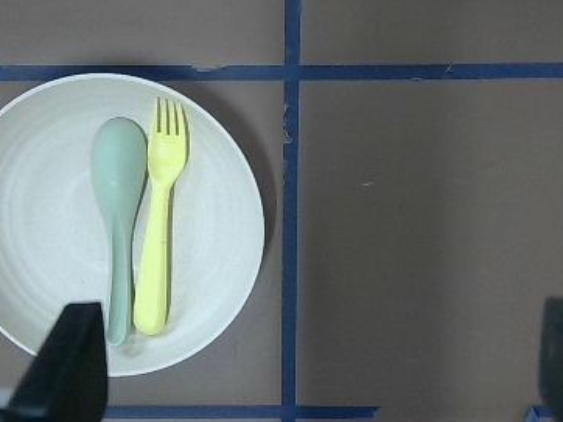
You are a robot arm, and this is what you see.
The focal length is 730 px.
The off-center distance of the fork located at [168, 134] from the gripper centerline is 0.083 m to the left.
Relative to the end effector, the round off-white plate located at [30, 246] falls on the left.
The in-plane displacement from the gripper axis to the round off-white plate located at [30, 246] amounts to 0.179 m to the left and 0.097 m down.
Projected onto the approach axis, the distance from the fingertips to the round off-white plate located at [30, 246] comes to 0.312 m.
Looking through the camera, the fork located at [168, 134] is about 0.465 m away.
